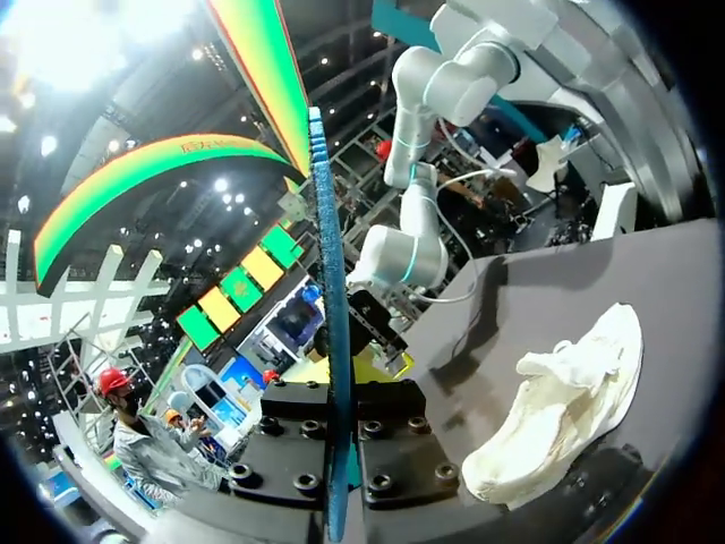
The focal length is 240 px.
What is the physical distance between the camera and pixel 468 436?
29.5 cm

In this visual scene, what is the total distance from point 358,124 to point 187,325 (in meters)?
8.27

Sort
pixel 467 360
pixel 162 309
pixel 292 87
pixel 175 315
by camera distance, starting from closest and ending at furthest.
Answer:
pixel 467 360 → pixel 292 87 → pixel 162 309 → pixel 175 315

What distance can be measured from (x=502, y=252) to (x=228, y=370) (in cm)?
741.6

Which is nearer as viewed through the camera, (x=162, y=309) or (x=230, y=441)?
(x=230, y=441)

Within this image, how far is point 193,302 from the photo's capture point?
6873 millimetres

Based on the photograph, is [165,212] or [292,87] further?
[165,212]

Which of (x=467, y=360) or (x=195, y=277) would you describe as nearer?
(x=467, y=360)

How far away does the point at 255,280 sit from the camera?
707.8cm

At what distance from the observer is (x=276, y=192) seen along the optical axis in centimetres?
676.9

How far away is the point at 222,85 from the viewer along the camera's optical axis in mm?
3148

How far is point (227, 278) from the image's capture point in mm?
7018

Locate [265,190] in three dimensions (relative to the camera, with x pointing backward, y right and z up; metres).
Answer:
(-6.365, -2.581, 2.330)

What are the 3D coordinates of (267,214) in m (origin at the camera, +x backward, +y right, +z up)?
(-7.154, -2.758, 1.797)

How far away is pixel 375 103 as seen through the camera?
19.566ft

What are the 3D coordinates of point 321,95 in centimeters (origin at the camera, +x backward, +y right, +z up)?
(-470.7, -82.1, 431.0)

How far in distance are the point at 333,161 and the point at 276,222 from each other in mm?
5687

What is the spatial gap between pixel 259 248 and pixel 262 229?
2.332 feet

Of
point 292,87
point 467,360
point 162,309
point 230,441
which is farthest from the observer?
point 162,309

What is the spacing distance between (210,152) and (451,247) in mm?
4570

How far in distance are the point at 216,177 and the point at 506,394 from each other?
6.11 meters

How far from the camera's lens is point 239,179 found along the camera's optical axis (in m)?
5.29

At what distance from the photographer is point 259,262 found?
712.7cm
